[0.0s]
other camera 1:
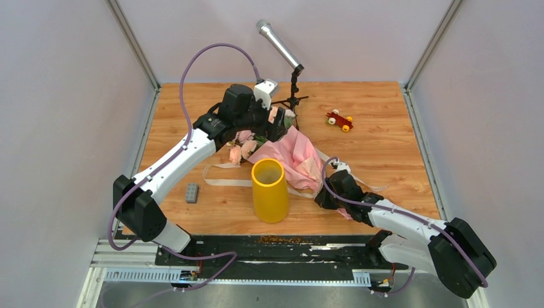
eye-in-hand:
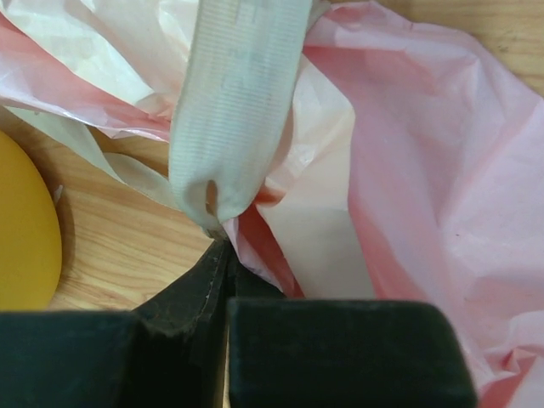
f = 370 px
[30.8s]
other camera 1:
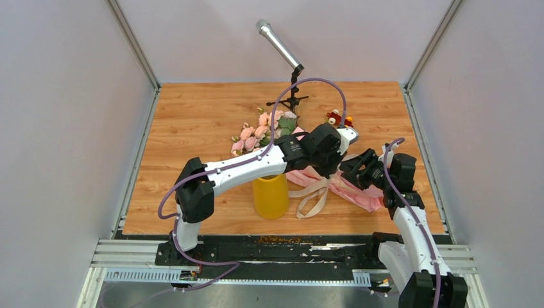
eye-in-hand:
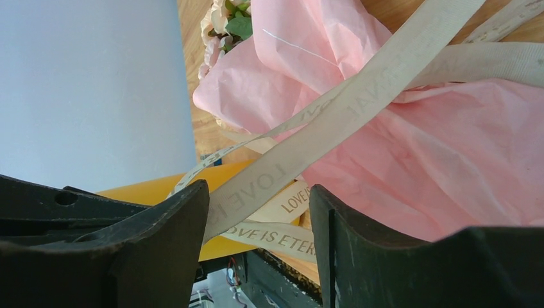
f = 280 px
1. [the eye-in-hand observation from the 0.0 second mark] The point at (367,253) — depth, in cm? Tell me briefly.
Roughly 12.3 centimeters from the viewpoint.
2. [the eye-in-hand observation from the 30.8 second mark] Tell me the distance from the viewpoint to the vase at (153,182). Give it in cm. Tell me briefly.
About 30.8 centimeters.
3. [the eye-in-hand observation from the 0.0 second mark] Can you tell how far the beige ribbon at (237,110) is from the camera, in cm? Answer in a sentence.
It's 8.9 centimeters away.
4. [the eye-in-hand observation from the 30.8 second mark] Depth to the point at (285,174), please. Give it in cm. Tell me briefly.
Estimated at 14.3 centimeters.
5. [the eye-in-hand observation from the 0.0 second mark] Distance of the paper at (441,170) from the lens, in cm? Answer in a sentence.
It's about 11.8 centimeters away.
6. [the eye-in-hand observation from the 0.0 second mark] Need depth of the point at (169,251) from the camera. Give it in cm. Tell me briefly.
About 17.1 centimeters from the camera.
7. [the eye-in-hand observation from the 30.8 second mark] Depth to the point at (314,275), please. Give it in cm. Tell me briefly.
Somewhere near 36.4 centimeters.
